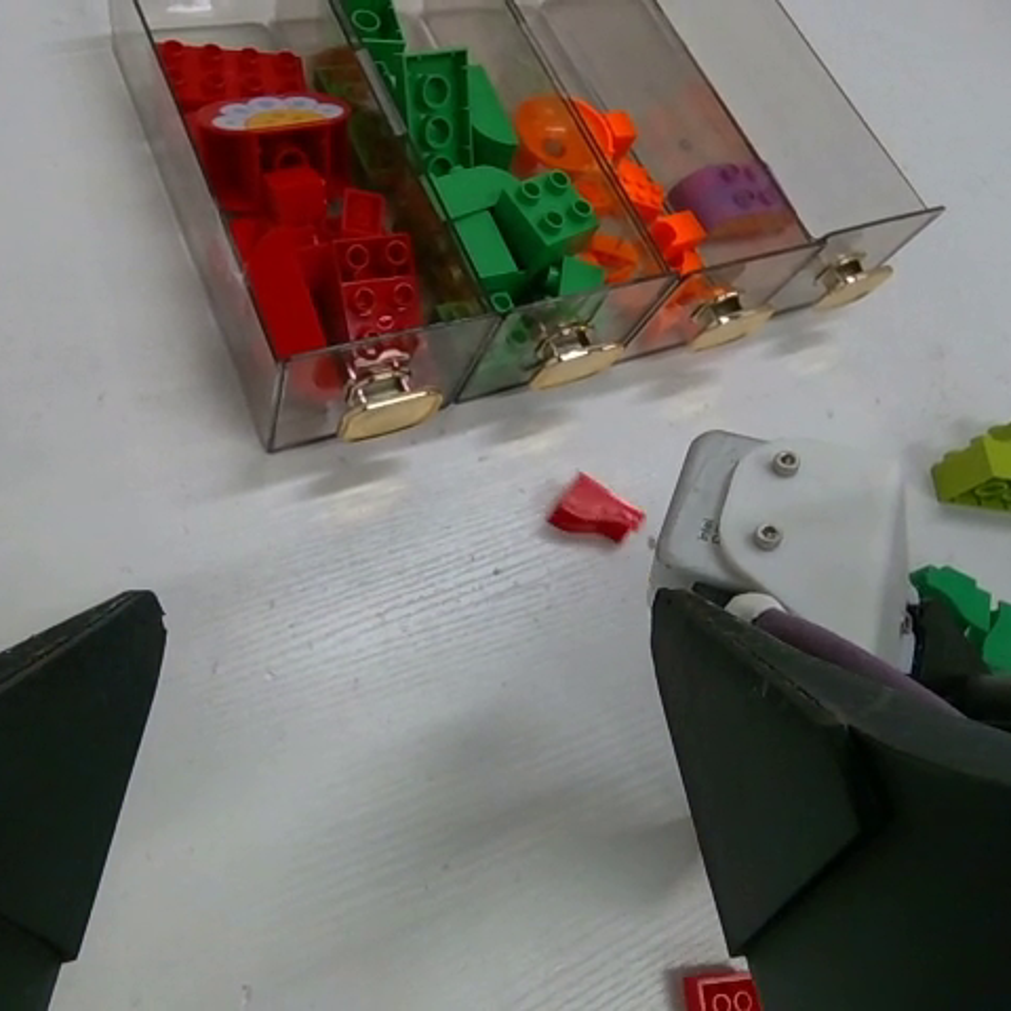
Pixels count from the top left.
Prompt: Ignore everything else; how wide is the purple brick @ (738, 201)? Give it in m.
Response: around 0.037 m

Prompt: What's the span of the purple brick @ (738, 201) along its longest direction? Give it in m.
Response: around 0.054 m

